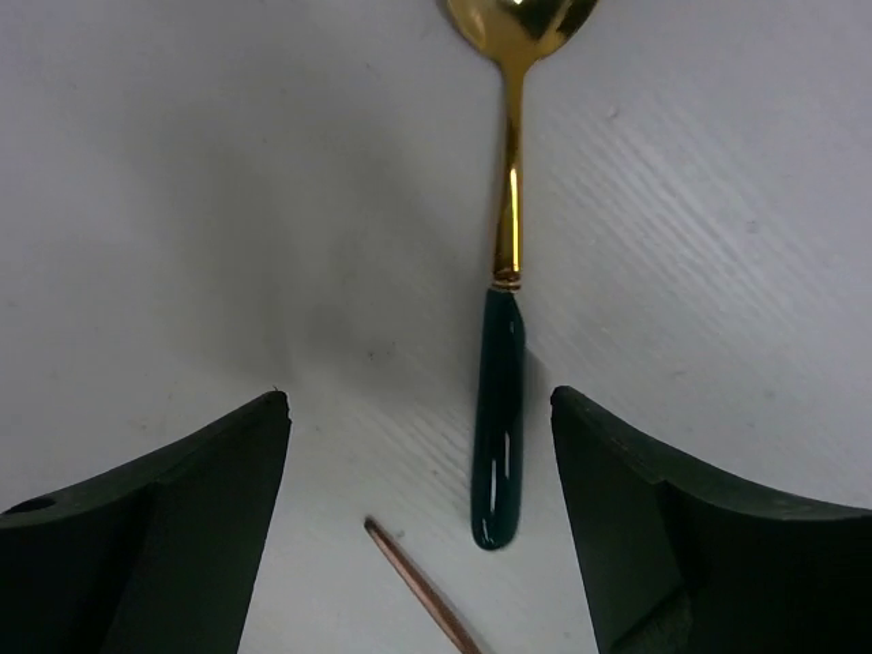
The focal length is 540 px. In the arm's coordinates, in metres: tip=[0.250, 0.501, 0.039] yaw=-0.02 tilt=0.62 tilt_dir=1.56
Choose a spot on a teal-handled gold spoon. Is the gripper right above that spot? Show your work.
Teal-handled gold spoon: pixel (507, 273)
Spot straight below the gripper: (421, 385)
Gap right in the image ≈ 0.024 m
Gap up in the image ≈ 0.033 m
Image right, in the arm's axes = (cos(yaw), sin(yaw)) = (cos(-0.02), sin(-0.02)) = (1.000, -0.020)
Image up, in the arm's axes = (-sin(yaw), cos(yaw)) = (0.020, 1.000)
Move = gap right × image right + gap up × image up = 0.024 × (1.000, -0.020) + 0.033 × (0.020, 1.000) = (0.025, 0.033) m
Target = tip + move = (0.250, 0.501) + (0.025, 0.033) = (0.275, 0.534) m
Length of the move = √(0.025² + 0.033²) = 0.041 m
Lined up (within 0.02 m)? 0.041 ≥ 0.02, so no
